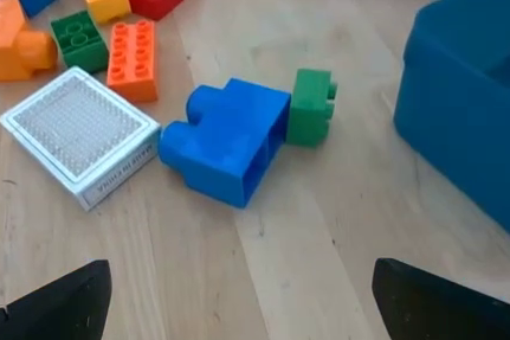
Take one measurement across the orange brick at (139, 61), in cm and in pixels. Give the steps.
True span ≈ 3.3 cm
Edges: (109, 61), (156, 61)
Span in the image = 156 − 109 = 47 px
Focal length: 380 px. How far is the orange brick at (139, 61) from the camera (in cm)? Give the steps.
Distance from the camera = focal length × true span / span in the image = 380 × 3.3 / 47 = 26.7 cm
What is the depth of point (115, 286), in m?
0.200
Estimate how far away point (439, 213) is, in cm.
20.2
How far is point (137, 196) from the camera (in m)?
0.228
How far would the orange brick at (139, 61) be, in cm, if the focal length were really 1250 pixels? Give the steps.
Distance from the camera = focal length × true span / span in the image = 1250 × 3.3 / 47 = 87.8 cm
